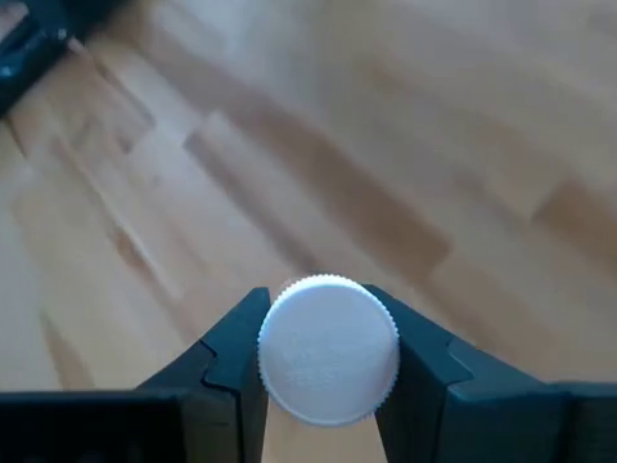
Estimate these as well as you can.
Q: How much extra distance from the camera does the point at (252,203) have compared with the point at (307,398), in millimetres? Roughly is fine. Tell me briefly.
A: Just about 257 mm.
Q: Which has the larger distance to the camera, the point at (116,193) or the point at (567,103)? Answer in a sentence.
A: I'd go with the point at (116,193).
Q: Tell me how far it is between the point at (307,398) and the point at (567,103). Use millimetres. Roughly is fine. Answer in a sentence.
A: It comes to 300 mm.
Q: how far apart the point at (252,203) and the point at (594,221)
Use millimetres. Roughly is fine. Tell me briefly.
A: Approximately 229 mm.
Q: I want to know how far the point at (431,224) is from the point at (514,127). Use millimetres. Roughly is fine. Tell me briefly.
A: Close to 88 mm.
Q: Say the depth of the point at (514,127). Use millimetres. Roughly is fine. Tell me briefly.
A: About 296 mm.
